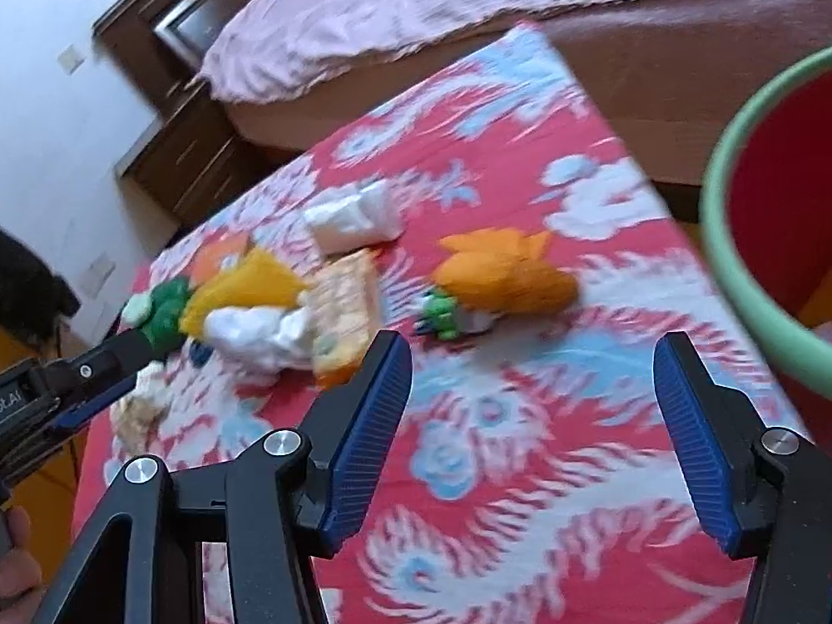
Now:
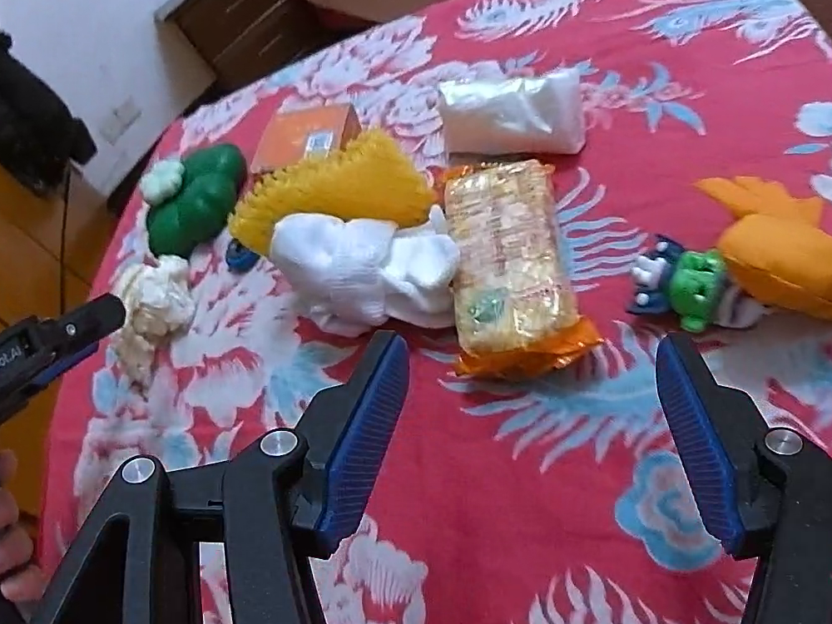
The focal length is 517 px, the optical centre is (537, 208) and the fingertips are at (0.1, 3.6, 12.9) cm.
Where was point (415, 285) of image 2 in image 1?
[289, 341]
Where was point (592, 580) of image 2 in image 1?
[400, 513]
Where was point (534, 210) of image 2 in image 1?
[358, 280]
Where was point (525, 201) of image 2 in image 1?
[353, 276]
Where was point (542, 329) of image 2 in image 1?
[354, 353]
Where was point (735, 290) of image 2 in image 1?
[464, 306]
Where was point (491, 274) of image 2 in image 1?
[330, 326]
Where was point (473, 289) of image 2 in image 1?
[320, 337]
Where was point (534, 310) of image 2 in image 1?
[350, 342]
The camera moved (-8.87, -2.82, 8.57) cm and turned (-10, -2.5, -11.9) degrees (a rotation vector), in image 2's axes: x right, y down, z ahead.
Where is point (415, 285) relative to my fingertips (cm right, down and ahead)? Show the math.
In image 1: (289, 341)
Lens distortion: too large to triangulate
Depth: about 17.9 cm
Right of the camera = (x - centre x) * depth / focal length = (415 - 537) * 17.9 / 517 = -4.2 cm
Down from the camera = (y - centre y) * depth / focal length = (285 - 208) * 17.9 / 517 = 2.7 cm
Offset = (right, down, depth) - fingertips = (-4.2, 2.7, 17.9) - (0.1, 3.6, 12.9) = (-4.3, -0.9, 5.0) cm
Between the fingers? no
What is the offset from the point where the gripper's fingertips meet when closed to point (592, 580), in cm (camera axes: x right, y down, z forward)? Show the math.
In image 1: (400, 513)
Lens distortion: too large to triangulate
Depth: about 12.3 cm
Right of the camera: about 1.6 cm
Down from the camera: about 11.0 cm
Offset = (right, down, depth) - fingertips = (1.6, 11.0, 12.3) - (0.1, 3.6, 12.9) = (1.5, 7.4, -0.6) cm
Between the fingers? no
